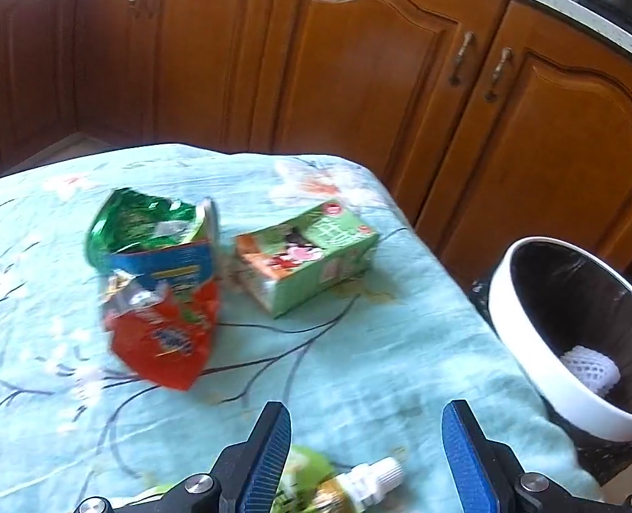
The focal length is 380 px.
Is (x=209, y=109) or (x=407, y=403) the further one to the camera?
(x=209, y=109)

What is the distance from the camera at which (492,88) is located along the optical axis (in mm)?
592

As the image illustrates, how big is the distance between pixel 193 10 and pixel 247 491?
3.395ft

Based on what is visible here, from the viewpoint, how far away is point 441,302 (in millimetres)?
245

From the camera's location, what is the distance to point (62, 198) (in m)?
0.278

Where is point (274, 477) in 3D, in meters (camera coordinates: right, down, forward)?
(-0.013, 0.059, 0.090)

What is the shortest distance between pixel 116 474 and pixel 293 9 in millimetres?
830

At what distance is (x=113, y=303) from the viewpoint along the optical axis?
169 millimetres

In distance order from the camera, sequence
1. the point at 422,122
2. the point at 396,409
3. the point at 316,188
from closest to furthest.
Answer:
1. the point at 396,409
2. the point at 316,188
3. the point at 422,122

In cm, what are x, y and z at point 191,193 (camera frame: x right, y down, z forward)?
(-10.3, -5.4, 30.3)

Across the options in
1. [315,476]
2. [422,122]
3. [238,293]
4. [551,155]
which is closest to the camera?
[315,476]

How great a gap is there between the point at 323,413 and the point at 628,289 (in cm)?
33.2

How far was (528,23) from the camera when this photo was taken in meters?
0.492

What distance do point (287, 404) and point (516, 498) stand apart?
134mm

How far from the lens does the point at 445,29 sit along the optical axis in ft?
1.885

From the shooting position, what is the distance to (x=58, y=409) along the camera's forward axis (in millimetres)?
153

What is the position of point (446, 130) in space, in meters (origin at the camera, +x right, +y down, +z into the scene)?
(0.242, -0.250, 0.680)

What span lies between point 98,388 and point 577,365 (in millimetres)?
349

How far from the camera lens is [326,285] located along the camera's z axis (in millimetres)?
243

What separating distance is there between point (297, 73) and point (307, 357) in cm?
72.5

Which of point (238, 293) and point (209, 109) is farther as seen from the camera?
point (209, 109)

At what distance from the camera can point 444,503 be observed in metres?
0.146

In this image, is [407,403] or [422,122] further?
[422,122]
